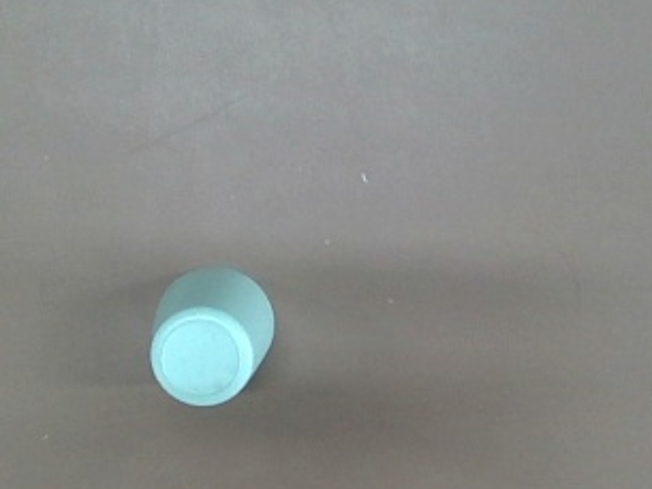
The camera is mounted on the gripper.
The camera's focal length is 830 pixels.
* **direct distance the surface at <648, 103>–the surface at <289, 107>:** 22.1 centimetres.
* **estimated depth of the surface at <578, 212>:** 52.8 centimetres.
* **the surface at <578, 212> → the surface at <366, 101> length:** 15.1 centimetres.
* **the surface at <78, 368> depth:** 53.0 centimetres.
